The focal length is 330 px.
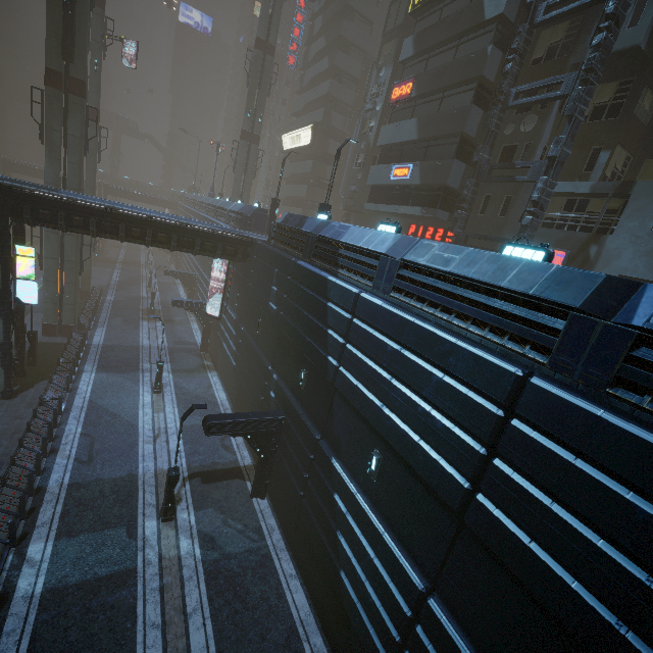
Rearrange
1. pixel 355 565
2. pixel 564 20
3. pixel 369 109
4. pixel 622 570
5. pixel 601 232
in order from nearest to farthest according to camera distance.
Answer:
pixel 622 570 < pixel 355 565 < pixel 601 232 < pixel 564 20 < pixel 369 109

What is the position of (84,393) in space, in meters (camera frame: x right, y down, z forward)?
(-15.73, 4.34, 21.19)

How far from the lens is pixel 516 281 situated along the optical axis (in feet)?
23.9

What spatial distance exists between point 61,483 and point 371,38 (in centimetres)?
5153

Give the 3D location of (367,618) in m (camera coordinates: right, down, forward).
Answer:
(1.23, 8.72, 9.74)

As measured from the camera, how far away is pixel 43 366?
22.8 m

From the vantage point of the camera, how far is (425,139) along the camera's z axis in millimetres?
22453

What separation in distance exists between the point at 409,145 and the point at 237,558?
88.9 ft

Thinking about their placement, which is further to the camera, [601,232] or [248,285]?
[248,285]

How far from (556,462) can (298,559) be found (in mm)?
12189

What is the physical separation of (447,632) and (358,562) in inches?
138

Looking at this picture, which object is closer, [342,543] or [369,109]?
[342,543]

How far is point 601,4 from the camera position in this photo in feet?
54.4

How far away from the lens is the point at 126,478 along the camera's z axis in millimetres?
15945

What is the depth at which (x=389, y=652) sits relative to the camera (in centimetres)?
881

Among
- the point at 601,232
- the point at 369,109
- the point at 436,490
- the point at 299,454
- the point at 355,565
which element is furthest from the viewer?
the point at 369,109

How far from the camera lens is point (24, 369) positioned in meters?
21.1

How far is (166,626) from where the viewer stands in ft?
35.7

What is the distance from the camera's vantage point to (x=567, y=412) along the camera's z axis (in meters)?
5.69

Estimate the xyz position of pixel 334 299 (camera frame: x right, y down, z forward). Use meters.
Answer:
(0.29, -1.04, 12.53)

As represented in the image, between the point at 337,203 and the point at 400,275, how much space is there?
37718 mm

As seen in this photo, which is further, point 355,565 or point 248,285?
point 248,285

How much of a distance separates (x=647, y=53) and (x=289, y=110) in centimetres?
5954
